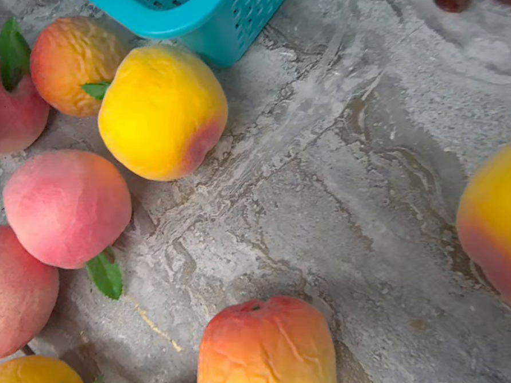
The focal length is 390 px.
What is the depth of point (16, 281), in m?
0.239
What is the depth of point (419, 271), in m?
0.222
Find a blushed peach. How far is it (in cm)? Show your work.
Position in the image: (68, 195)
Edge pixels: (32, 159), (103, 249)
Size in the image = sqrt((103 - 32)^2 + (249 - 159)^2) = 115 px
Real size: about 6.7 cm
Depth = focal length * real size / size in the image = 390 * 6.7 / 115 = 22.7 cm
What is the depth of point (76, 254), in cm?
23.2
